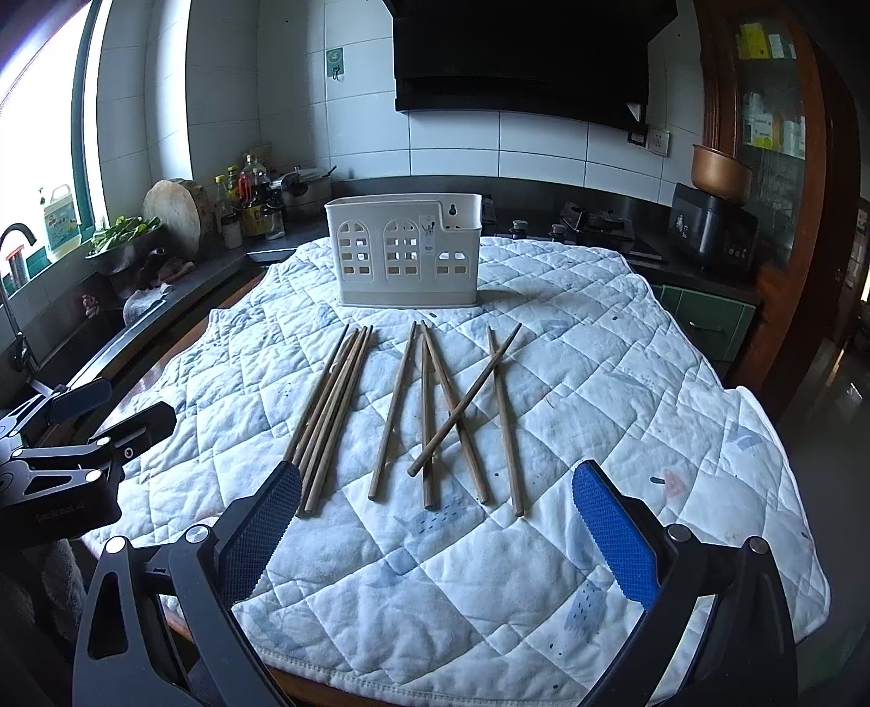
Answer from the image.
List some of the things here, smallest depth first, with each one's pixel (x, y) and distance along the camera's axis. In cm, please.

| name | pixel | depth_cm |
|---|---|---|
| white quilted mat | [393, 600] | 16.1 |
| wooden chopstick | [429, 503] | 21.1 |
| wooden chopstick | [513, 465] | 23.6 |
| wooden chopstick | [310, 460] | 23.8 |
| wooden chopstick | [466, 440] | 25.6 |
| wooden chopstick | [347, 395] | 29.7 |
| white plastic basket | [417, 250] | 39.3 |
| black gas stove | [576, 224] | 87.7 |
| metal cooking pot | [304, 193] | 98.5 |

